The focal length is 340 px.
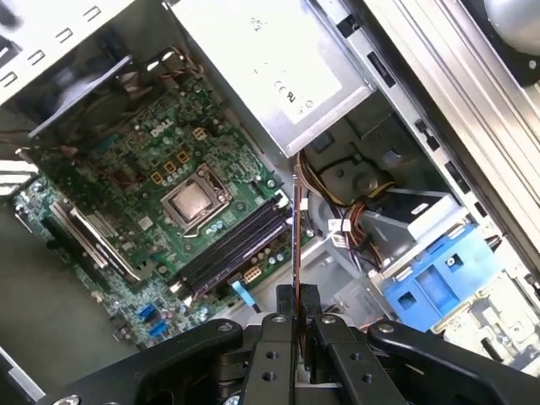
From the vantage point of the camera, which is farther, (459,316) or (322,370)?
(459,316)

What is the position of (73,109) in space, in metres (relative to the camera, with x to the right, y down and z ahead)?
(-0.138, -0.065, 0.233)

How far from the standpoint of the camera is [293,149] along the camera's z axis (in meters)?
0.236

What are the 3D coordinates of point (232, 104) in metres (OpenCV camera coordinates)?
(-0.037, -0.096, 0.327)

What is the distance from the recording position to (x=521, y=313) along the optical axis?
25.0 centimetres

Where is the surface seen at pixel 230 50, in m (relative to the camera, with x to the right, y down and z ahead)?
(-0.027, -0.103, 0.229)

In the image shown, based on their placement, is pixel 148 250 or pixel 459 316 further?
pixel 148 250

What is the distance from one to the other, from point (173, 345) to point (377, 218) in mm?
241

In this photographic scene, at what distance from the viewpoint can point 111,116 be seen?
287 mm

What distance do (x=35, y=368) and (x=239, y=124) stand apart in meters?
0.290

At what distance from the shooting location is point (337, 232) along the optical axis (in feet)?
1.231

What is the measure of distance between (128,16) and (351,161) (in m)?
0.267

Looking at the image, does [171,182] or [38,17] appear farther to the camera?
[171,182]

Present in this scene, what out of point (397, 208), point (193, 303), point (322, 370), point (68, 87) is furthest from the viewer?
point (193, 303)

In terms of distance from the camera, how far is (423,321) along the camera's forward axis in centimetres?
23.8

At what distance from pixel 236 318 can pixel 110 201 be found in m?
0.199

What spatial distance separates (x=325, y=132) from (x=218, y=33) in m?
0.192

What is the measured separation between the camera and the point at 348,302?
13.79 inches

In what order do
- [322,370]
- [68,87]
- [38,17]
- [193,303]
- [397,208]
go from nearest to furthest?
[322,370], [38,17], [68,87], [397,208], [193,303]

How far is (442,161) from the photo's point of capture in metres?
0.233

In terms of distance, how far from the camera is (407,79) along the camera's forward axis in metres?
0.223

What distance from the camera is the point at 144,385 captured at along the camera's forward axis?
8.2 centimetres

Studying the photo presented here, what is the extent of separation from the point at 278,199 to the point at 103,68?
20.5 cm
